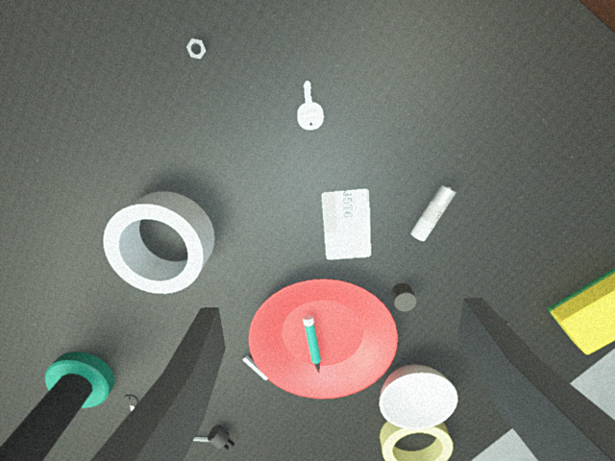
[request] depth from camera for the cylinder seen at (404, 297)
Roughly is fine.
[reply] approximately 422 mm
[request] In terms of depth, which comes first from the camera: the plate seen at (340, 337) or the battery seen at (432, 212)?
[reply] the battery
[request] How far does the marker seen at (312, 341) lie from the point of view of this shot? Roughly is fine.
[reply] approximately 456 mm
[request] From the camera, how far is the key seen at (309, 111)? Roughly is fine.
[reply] approximately 362 mm
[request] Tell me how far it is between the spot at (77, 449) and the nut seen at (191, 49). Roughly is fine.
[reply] approximately 651 mm
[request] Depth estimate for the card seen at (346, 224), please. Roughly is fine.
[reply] approximately 412 mm
